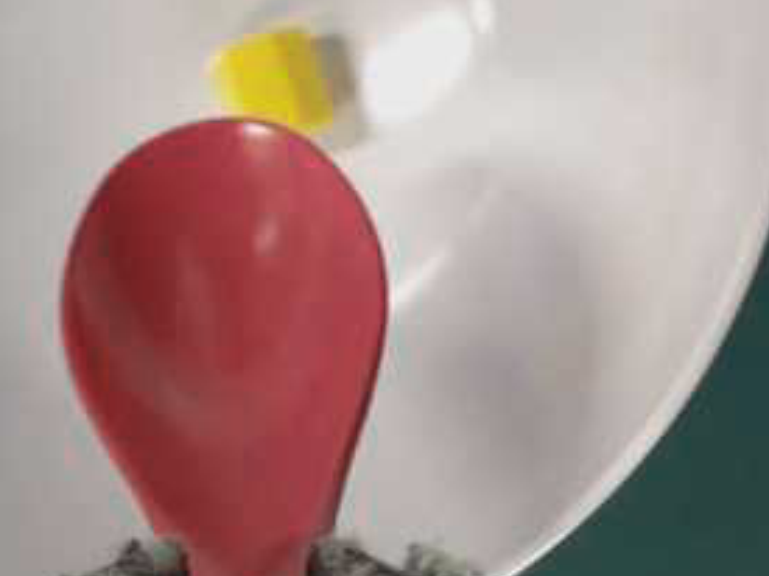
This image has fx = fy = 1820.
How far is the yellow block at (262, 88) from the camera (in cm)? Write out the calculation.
True span ≈ 1.4 cm
Edges: (221, 102), (320, 70)
Apparent span = sqrt((320 - 221)^2 + (102 - 70)^2) = 104 px
Distance from the camera = focal length * true span / apparent span = 1820 * 1.4 / 104 = 24.5 cm
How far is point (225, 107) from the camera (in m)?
0.27
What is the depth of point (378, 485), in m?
0.24
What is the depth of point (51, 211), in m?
0.26
